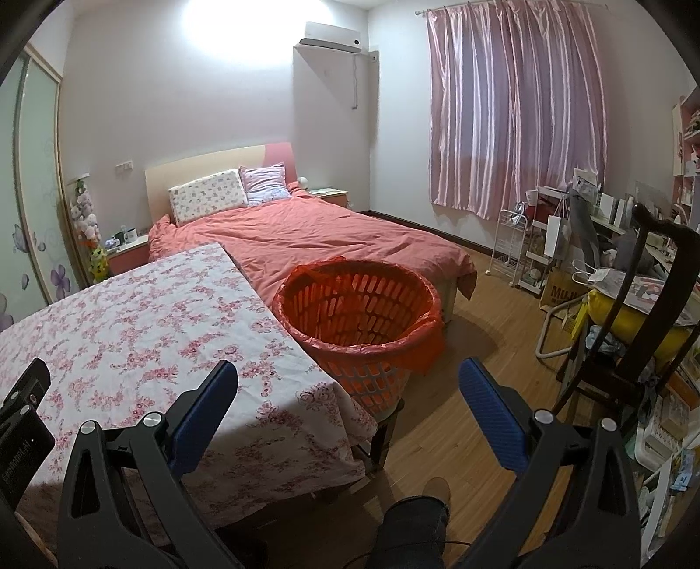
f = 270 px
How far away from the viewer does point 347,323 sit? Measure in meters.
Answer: 0.605 m or so.
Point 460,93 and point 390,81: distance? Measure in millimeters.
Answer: About 1019 mm.
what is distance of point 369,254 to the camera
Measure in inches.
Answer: Point 369,254 sits about 47.3 in away.
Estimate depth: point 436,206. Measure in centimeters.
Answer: The camera is 270.3 cm from point 436,206.
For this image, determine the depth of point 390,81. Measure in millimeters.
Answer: Approximately 2497 mm.
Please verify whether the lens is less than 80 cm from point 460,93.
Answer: No.
